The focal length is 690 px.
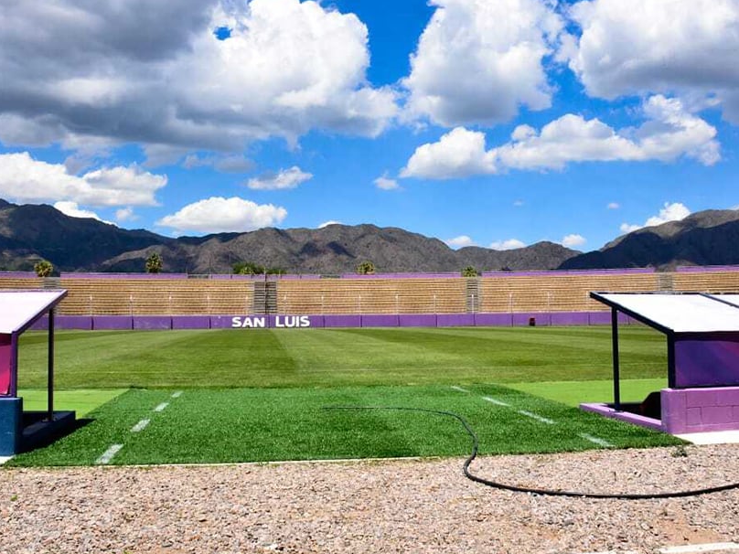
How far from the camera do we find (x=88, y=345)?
32567 millimetres

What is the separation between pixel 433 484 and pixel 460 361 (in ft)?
51.8

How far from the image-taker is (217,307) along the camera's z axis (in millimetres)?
68800

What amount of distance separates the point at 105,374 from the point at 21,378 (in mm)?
2269

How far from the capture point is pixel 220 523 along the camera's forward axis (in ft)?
22.0

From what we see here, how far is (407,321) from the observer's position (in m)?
57.6

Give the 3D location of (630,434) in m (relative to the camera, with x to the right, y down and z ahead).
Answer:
(4.03, 2.44, 10.58)

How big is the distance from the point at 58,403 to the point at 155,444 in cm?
548

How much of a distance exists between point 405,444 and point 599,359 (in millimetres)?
15370

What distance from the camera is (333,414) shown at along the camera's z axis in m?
12.9

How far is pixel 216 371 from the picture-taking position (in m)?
20.9

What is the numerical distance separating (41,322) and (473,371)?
4539 cm

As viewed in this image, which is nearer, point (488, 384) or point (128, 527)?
point (128, 527)

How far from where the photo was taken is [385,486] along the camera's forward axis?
7914 mm

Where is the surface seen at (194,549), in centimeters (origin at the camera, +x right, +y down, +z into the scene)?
(-151, 235, 599)

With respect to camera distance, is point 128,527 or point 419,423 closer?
point 128,527

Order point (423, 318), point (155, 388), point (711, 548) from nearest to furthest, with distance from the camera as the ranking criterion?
point (711, 548)
point (155, 388)
point (423, 318)

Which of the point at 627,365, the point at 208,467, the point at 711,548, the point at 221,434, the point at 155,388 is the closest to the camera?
the point at 711,548

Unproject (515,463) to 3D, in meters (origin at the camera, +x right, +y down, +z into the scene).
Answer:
(1.91, 2.44, 9.01)

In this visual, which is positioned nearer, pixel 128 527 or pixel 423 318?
pixel 128 527

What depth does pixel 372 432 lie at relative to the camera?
437 inches

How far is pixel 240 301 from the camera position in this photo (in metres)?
69.8

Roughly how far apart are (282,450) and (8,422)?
3765mm
